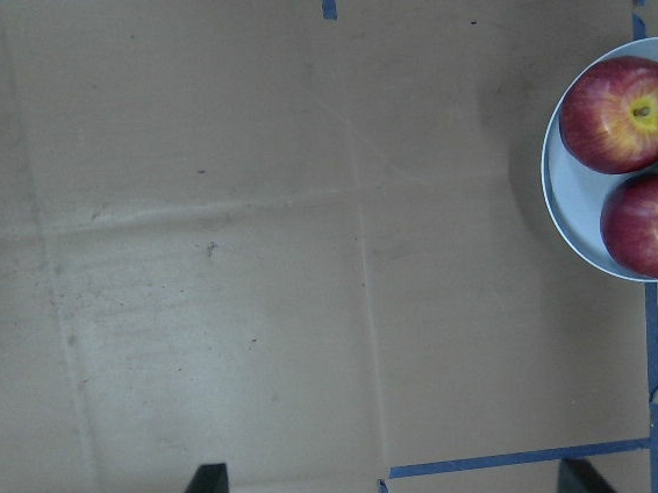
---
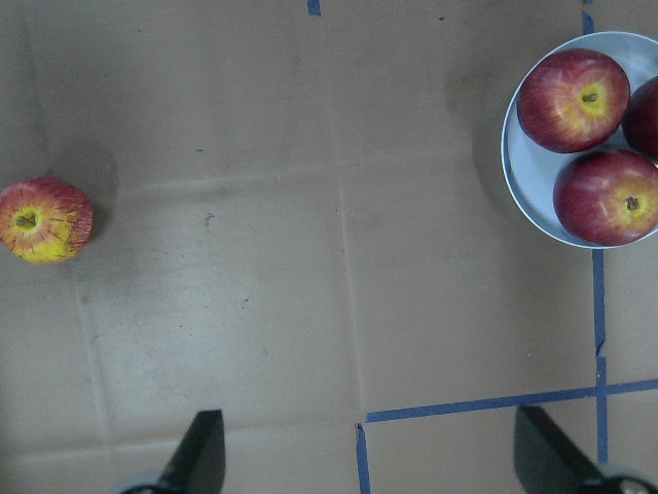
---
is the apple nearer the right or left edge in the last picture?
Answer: Left
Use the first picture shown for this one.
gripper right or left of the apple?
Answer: Left
